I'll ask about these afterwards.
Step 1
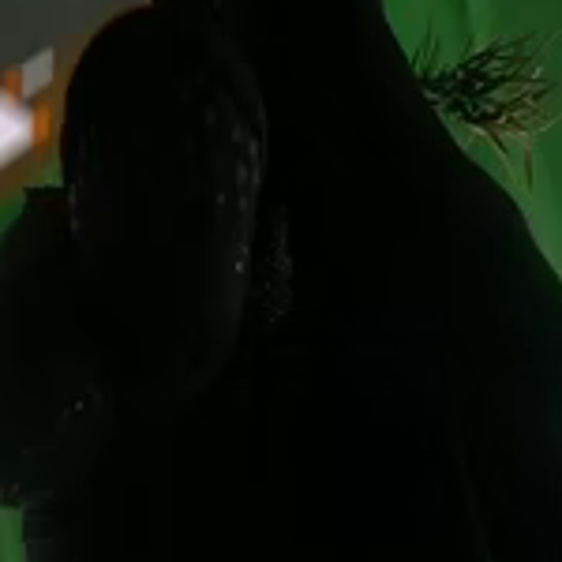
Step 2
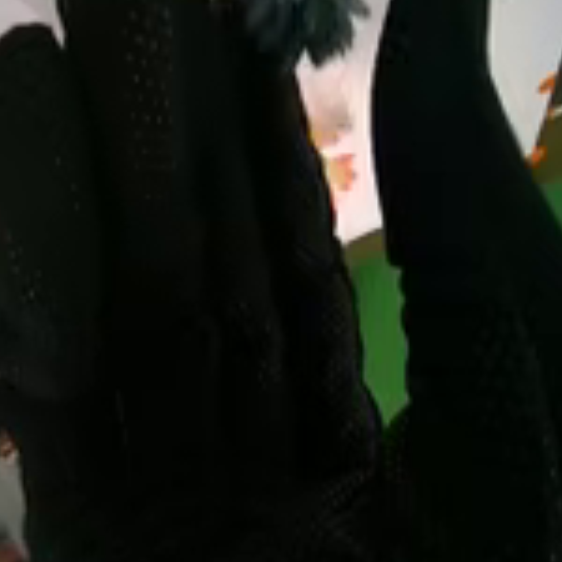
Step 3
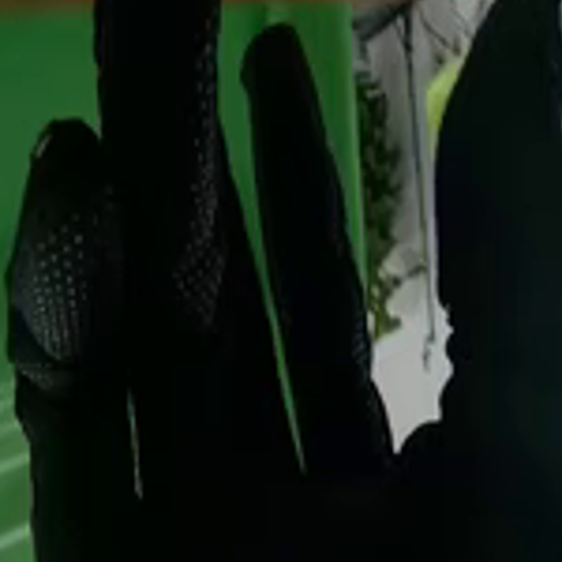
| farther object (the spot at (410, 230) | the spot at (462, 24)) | The spot at (410, 230) |
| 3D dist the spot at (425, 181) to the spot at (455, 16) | 57 cm |
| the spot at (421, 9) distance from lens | 250 cm |
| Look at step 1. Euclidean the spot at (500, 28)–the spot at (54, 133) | 120 cm |
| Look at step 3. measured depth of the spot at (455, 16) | 246 cm |
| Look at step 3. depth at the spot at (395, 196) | 286 cm |
